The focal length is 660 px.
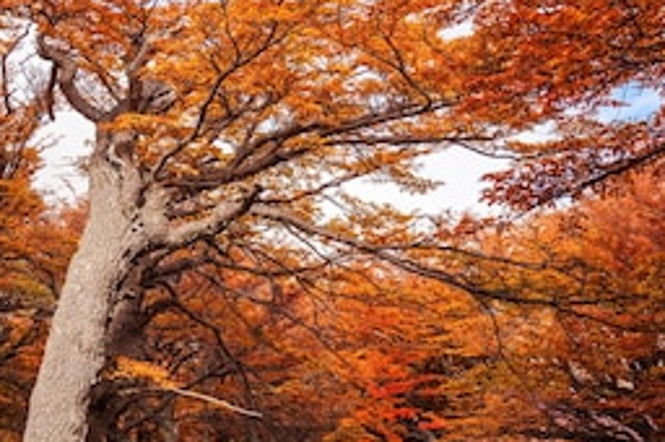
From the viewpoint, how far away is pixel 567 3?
4.25 meters

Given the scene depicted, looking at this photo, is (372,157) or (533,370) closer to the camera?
(372,157)

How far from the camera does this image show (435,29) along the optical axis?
5.95 meters

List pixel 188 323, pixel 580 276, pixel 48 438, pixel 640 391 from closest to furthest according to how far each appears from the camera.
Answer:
pixel 48 438 → pixel 580 276 → pixel 640 391 → pixel 188 323

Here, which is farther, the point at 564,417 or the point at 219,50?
the point at 564,417

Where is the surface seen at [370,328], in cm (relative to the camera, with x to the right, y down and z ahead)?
(48, 178, 1107)

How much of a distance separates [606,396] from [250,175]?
20.3 ft

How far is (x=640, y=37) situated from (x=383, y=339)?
930cm

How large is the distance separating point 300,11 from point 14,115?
3.99 m

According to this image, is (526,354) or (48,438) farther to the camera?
(526,354)

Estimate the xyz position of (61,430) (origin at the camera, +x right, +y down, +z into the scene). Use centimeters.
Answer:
(-236, 181, 527)

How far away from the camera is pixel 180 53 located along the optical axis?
22.0ft

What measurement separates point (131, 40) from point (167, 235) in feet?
8.75

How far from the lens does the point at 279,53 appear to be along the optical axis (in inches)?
239

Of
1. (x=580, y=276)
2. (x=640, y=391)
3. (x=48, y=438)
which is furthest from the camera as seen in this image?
(x=640, y=391)

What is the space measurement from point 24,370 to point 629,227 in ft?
37.8

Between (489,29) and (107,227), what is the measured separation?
3692 mm

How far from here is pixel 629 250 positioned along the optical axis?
9.92 m

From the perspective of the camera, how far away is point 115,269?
19.3 ft

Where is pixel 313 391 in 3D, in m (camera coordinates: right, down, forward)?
(-0.52, 3.43, 13.29)

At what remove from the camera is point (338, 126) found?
6.68 metres

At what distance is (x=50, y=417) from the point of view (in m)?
5.30

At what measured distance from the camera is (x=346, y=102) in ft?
22.4
